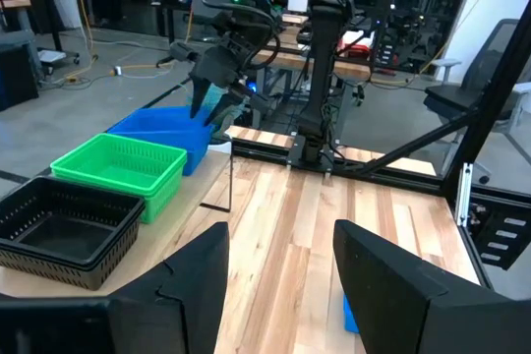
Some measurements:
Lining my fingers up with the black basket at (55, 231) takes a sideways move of 26.3 centimeters left.
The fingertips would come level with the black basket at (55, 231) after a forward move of 26.0 centimeters.
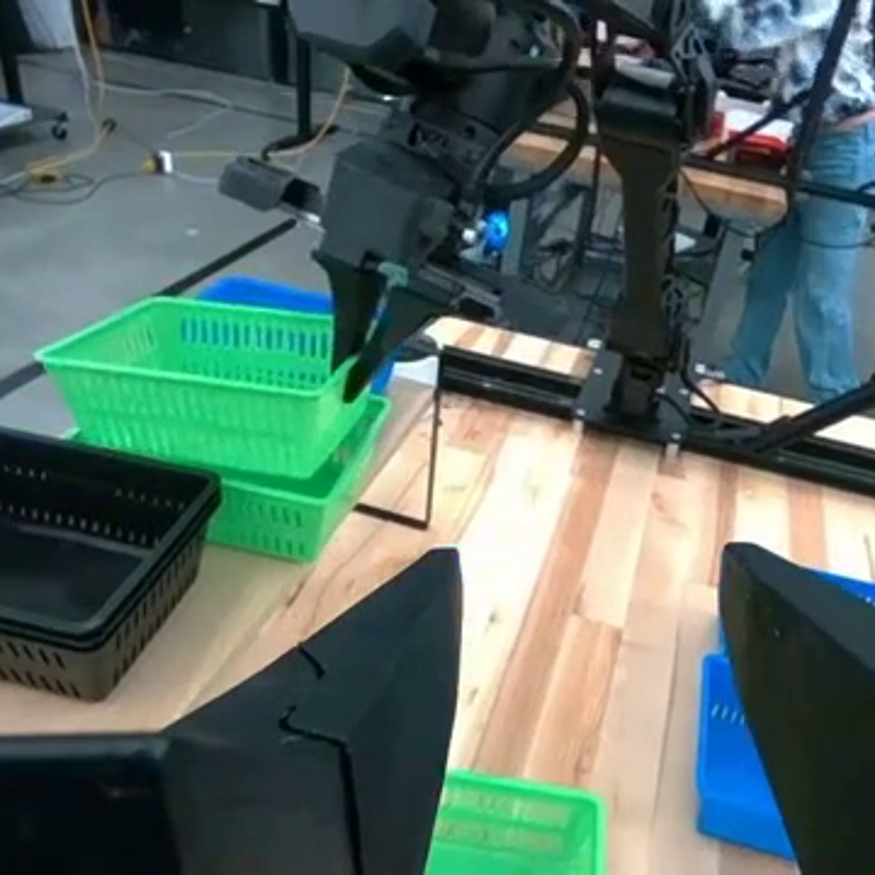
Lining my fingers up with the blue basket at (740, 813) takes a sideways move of 12.3 centimeters right.
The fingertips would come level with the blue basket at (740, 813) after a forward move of 27.2 centimeters.
